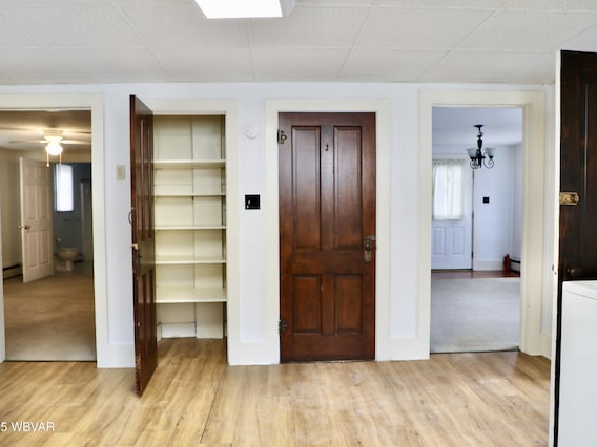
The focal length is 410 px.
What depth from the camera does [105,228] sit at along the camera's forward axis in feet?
10.7

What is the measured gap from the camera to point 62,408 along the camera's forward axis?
2.62m

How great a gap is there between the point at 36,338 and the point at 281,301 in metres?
2.46

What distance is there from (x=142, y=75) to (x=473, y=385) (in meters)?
3.28

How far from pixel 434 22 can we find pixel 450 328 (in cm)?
302

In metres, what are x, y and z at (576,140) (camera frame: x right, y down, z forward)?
(1.35, -0.41, 1.98)

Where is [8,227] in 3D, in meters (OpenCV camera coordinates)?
(-5.03, 0.06, 7.28)

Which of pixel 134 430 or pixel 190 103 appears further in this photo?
pixel 190 103

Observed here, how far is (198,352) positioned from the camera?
361cm

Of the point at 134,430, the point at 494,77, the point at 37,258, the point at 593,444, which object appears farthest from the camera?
the point at 37,258

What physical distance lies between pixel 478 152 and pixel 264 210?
4255 mm

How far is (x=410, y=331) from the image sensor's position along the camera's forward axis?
3365 mm

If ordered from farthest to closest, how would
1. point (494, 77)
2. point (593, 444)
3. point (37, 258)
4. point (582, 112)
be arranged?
point (37, 258) → point (494, 77) → point (582, 112) → point (593, 444)

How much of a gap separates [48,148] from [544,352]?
659 centimetres

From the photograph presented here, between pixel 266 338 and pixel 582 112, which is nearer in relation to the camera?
pixel 582 112

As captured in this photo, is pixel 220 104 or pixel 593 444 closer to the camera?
pixel 593 444

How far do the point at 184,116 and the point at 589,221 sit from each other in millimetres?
3257

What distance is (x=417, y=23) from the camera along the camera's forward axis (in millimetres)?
2223

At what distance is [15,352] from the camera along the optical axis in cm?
359

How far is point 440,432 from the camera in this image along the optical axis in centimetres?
229

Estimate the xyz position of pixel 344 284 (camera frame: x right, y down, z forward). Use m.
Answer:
(0.37, 0.50, 3.33)

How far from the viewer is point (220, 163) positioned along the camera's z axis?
11.9 ft

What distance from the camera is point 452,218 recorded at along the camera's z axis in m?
7.87
